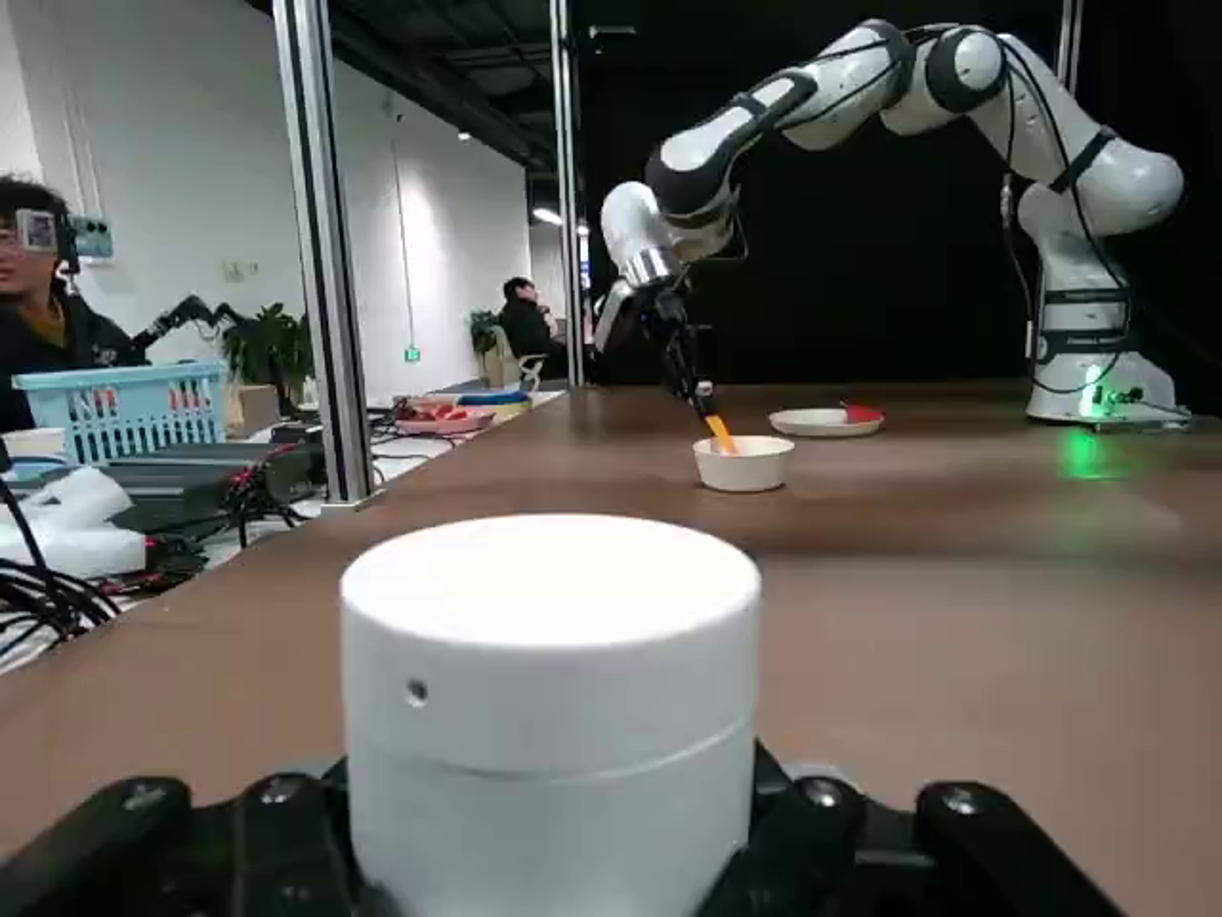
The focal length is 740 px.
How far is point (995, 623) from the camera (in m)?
0.480
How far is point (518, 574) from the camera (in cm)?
9.9
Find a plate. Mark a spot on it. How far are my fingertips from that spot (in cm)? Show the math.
Where the fingertips would meet: at (575, 709), depth: about 15.6 cm
Plate: at (846, 421), depth: about 121.5 cm
Forward = object depth - fingertip depth = 121.5 - 15.6 = 105.9 cm
Right of the fingertips: about 38.9 cm
Down from the fingertips: about -12.9 cm
Total distance = sqrt(forward^2 + right^2 + down^2) = sqrt(105.9^2 + 38.9^2 + (-12.9)^2) = 113.6 cm
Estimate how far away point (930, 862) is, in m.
0.096
